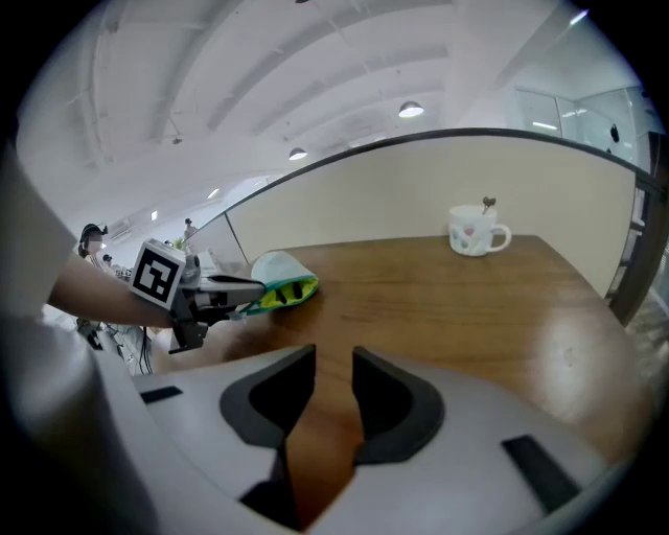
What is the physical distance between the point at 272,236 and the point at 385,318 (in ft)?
2.05

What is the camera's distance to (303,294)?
0.29 meters

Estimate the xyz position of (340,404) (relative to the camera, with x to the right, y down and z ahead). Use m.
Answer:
(0.003, 0.135, 0.126)

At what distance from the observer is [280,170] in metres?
4.27

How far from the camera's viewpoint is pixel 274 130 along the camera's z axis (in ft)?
11.44

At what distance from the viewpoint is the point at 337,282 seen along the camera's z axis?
32.5 centimetres

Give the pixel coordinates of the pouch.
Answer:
(274, 274)

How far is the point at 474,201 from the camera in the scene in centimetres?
30.7

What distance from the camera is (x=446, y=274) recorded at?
250 mm

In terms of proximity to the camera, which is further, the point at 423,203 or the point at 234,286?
the point at 423,203

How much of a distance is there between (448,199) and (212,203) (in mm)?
5585

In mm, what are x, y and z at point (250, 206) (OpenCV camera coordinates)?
(-399, -282, 646)

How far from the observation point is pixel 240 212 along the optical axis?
693mm

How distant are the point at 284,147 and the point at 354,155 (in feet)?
17.63

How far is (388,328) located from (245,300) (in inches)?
8.34

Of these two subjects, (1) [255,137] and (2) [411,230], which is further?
(1) [255,137]

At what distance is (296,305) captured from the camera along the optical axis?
0.951 ft

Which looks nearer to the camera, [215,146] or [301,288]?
[301,288]
